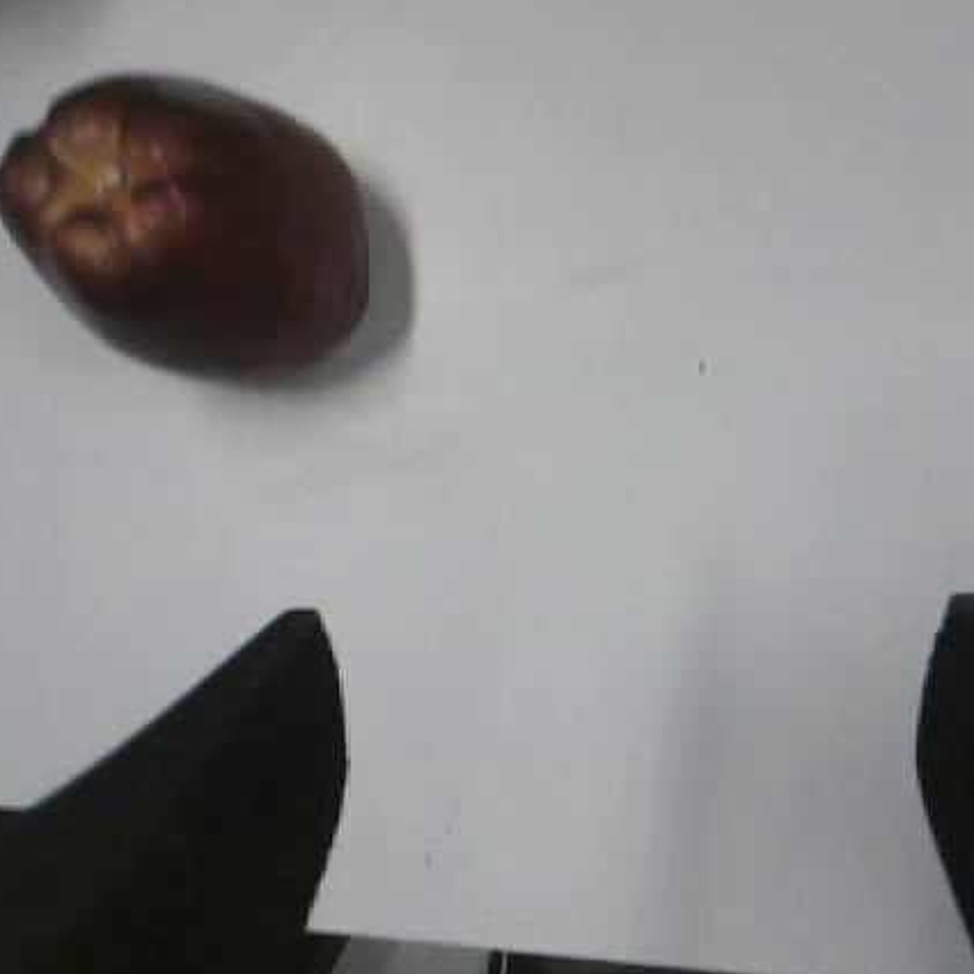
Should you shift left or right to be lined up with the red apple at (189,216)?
left
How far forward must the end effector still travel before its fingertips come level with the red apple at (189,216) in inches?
5.8 inches
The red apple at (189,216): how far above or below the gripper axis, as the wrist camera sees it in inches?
0.8 inches up
